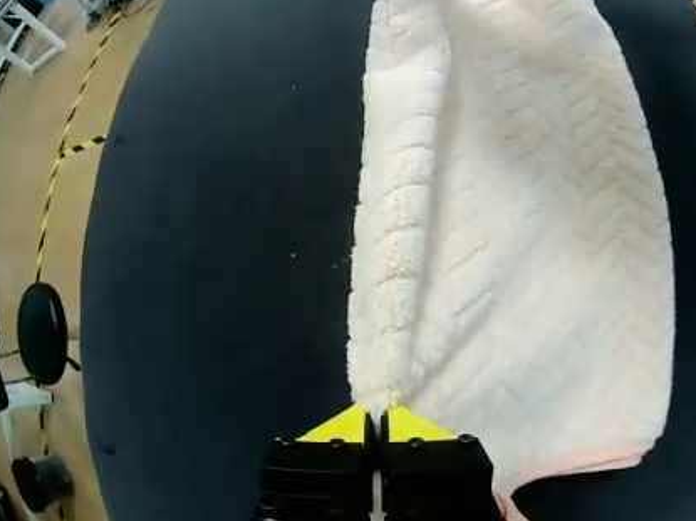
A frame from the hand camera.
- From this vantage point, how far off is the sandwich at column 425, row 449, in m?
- There isn't a sandwich in this view.
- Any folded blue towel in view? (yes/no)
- No
